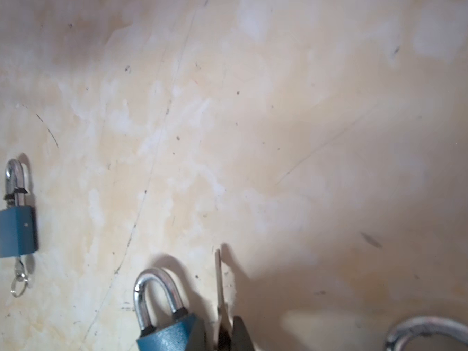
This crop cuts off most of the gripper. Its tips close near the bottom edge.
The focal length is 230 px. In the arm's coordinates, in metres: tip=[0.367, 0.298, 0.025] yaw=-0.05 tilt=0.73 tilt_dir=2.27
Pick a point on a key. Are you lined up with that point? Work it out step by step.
Key: at (217, 279)
Where the gripper would land if lowered straight down: (212, 335)
Error right in the picture ≈ -0.005 m, ignoring height (the point only appears right of the landing spot because of the viewpoint)
Error up in the picture ≈ 0.017 m
Picture right, in the arm's axes = (cos(yaw), sin(yaw)) = (cos(-0.05), sin(-0.05)) = (0.999, -0.050)
Picture up, in the arm's axes = (-sin(yaw), cos(yaw)) = (0.050, 0.999)
Move = error right × picture right + error up × picture up = -0.005 × (0.999, -0.050) + 0.017 × (0.050, 0.999) = (-0.004, 0.017) m
New position = tip + move = (0.367, 0.298) + (-0.004, 0.017) = (0.363, 0.315) m
Length of the move = √((-0.004)² + 0.017²) = 0.017 m
Lined up (within 0.02 m)? 0.017 < 0.02, so yes
